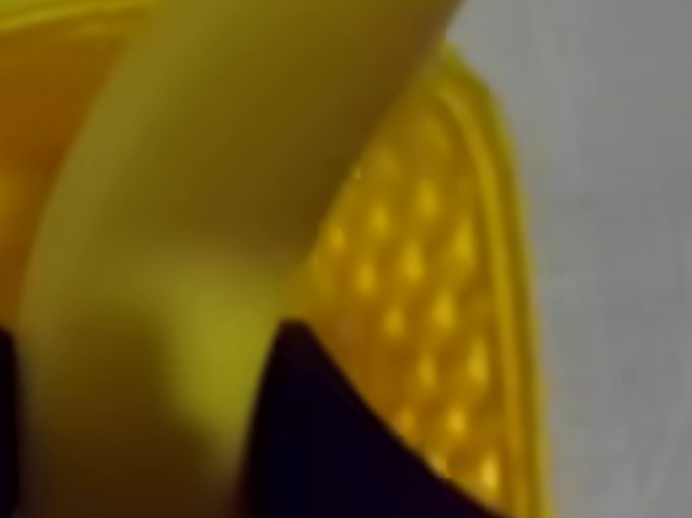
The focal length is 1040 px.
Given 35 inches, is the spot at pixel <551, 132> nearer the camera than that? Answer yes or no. yes
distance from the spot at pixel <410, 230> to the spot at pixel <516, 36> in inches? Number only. 5.0
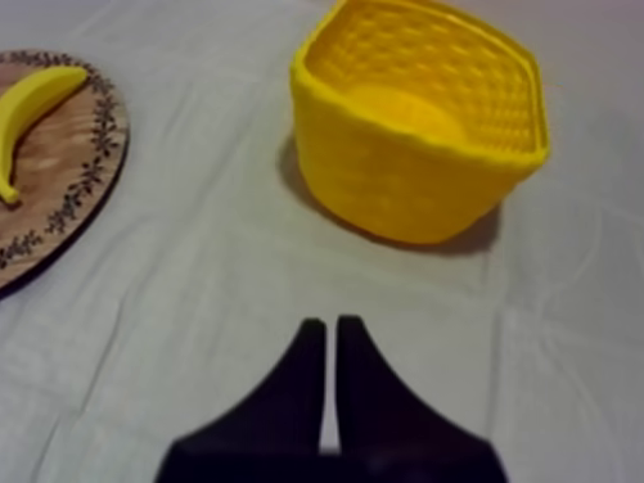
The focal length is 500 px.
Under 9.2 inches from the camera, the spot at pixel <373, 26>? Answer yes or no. no
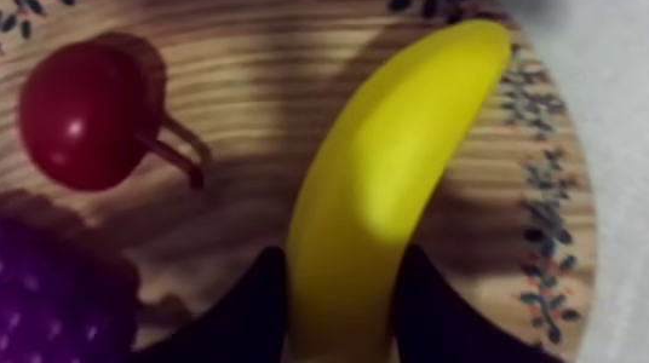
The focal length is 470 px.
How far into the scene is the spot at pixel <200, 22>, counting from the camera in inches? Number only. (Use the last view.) 5.7
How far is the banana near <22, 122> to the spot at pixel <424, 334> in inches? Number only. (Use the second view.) 13.9
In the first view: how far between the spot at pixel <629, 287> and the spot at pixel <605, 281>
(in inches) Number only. 0.4
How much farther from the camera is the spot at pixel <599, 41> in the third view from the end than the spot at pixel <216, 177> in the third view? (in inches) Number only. 8.4
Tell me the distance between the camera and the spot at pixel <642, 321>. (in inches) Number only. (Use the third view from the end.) 14.4
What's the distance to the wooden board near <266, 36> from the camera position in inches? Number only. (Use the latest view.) 5.7
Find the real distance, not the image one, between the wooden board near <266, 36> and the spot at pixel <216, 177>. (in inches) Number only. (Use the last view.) 2.0
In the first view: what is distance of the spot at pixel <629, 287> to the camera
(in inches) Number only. 14.4
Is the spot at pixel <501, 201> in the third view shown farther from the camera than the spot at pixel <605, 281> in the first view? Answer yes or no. no
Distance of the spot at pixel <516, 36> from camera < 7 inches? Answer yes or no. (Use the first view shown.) no
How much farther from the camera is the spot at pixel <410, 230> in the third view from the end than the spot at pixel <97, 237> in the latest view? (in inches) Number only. 4.0
